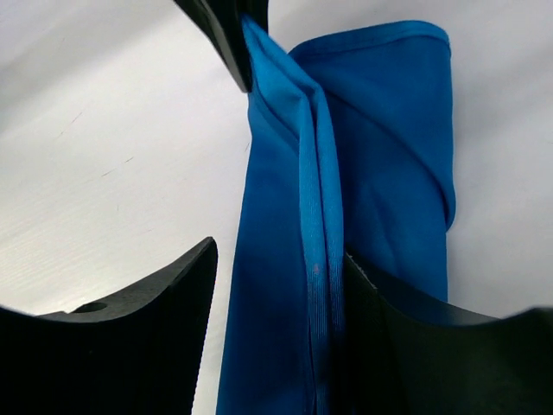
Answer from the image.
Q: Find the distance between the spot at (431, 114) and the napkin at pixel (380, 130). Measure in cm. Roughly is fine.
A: 2 centimeters.
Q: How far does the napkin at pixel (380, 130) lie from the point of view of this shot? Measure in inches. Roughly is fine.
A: 6 inches.
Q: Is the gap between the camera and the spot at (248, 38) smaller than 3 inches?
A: No.
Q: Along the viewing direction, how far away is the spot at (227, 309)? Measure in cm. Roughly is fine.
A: 16 centimeters.
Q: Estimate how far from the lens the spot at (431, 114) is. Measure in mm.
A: 152 millimeters.
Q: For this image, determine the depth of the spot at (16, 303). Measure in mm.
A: 212 millimeters.
